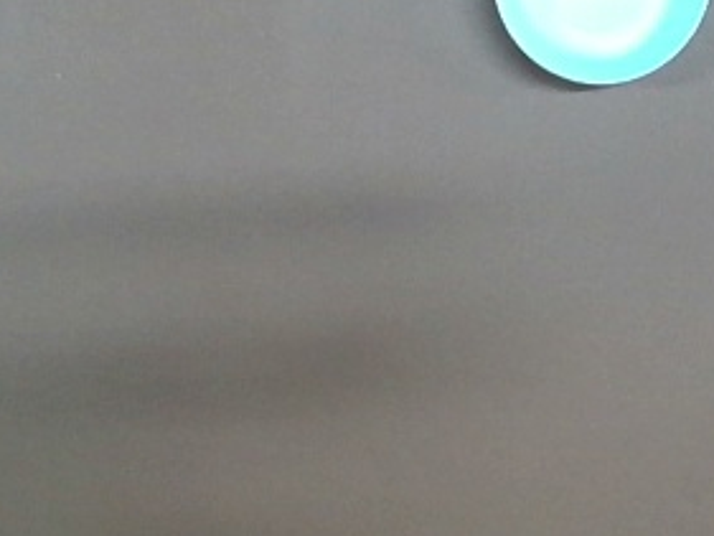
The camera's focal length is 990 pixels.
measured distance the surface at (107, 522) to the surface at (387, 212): 27.7 cm
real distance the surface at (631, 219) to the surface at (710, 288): 6.6 cm
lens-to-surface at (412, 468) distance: 63.7 cm
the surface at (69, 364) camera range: 65.3 cm
